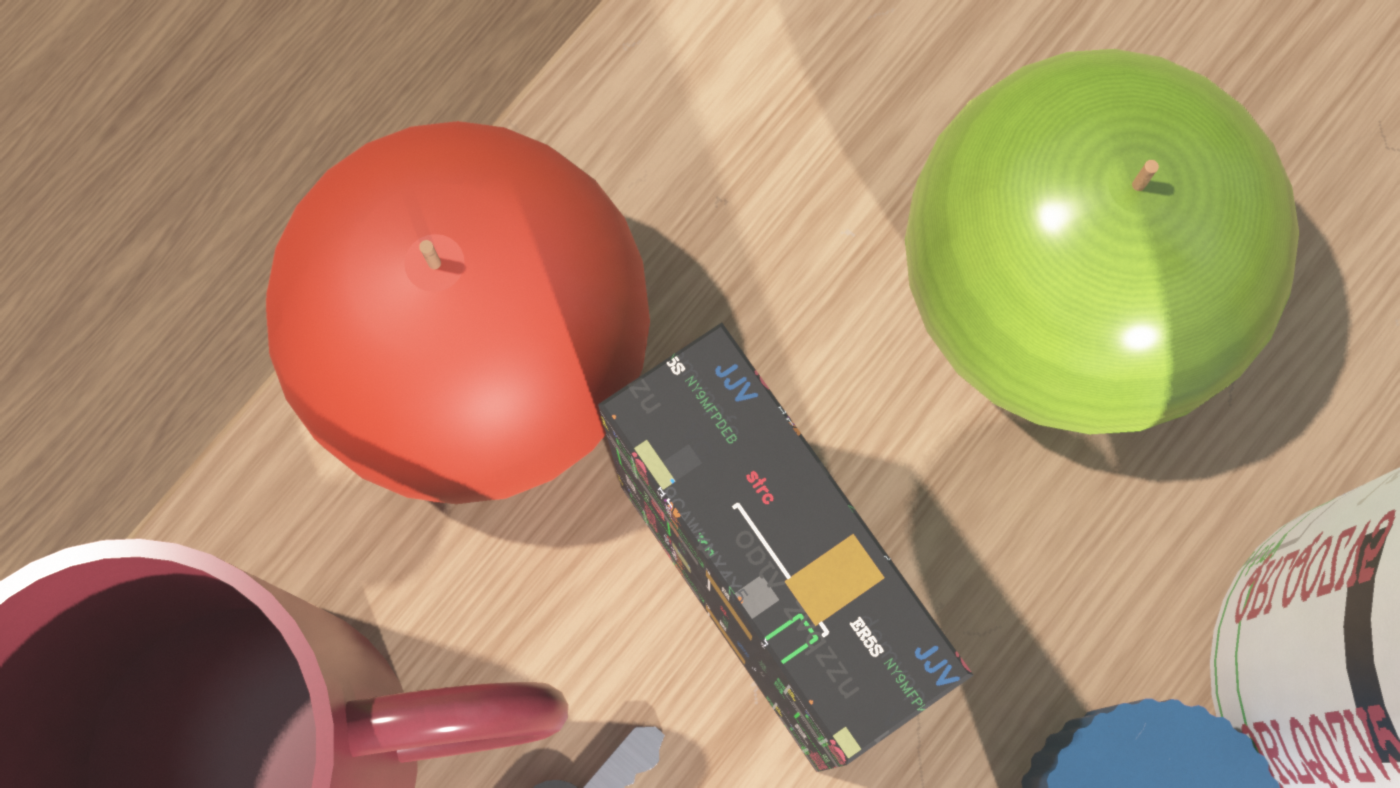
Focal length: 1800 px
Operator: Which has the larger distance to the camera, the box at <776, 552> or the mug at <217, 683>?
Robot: the mug
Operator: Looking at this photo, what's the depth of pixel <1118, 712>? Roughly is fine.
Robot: 14 inches
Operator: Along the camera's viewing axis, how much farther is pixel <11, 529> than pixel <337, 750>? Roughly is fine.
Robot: 28 inches
